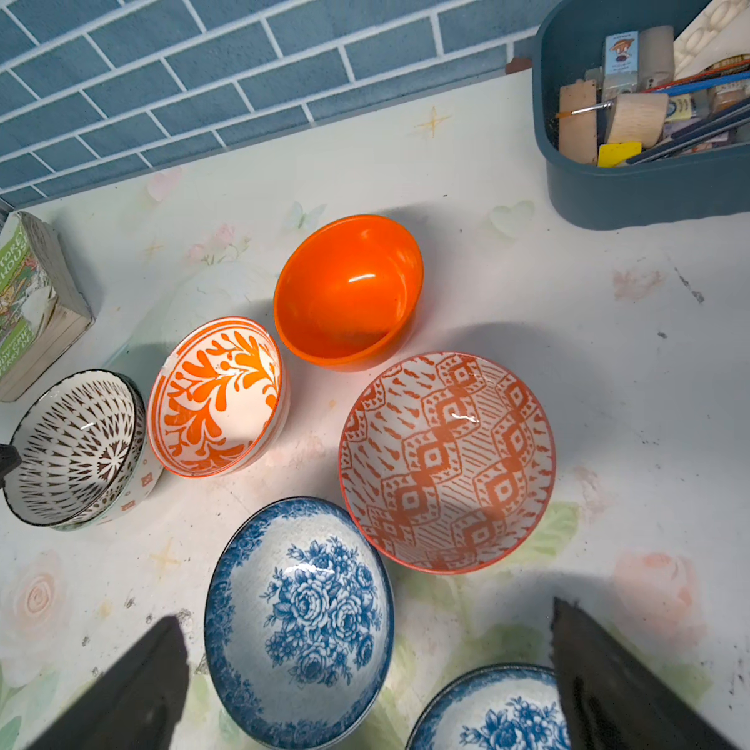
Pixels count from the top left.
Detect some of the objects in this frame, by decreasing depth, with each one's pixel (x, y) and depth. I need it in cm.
- orange leaf-patterned bowl: [220, 397]; 34.6 cm
- orange bowl: [346, 299]; 34.0 cm
- small yellow box: [610, 155]; 29.3 cm
- red patterned bowl: [447, 459]; 27.7 cm
- blue floral bowl: [299, 624]; 27.4 cm
- blue floral bowl: [506, 706]; 21.6 cm

